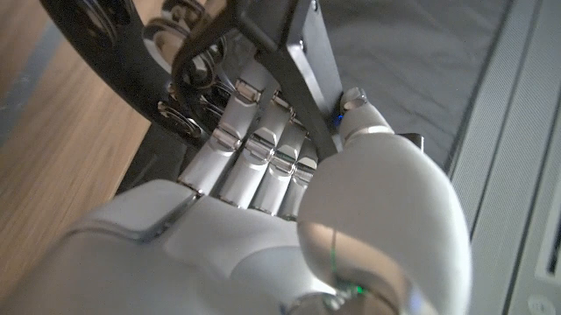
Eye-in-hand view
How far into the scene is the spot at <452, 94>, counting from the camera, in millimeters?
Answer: 660 mm
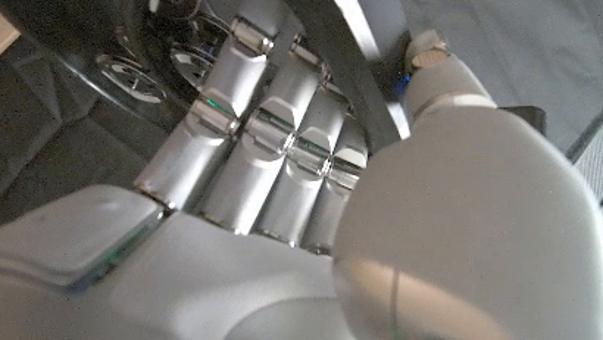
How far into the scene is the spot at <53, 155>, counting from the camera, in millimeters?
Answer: 456 mm
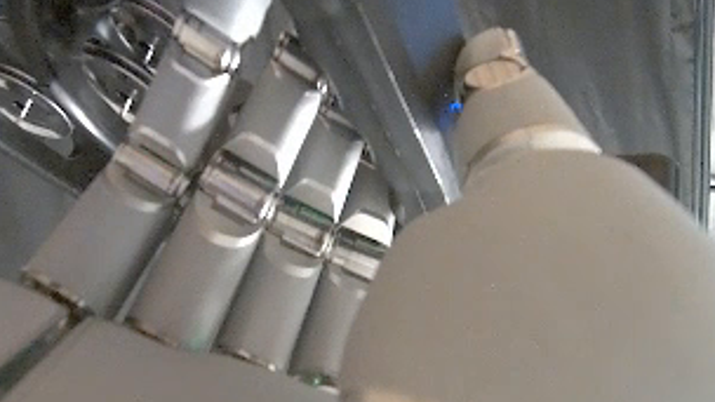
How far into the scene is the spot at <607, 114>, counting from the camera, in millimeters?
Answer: 865 mm
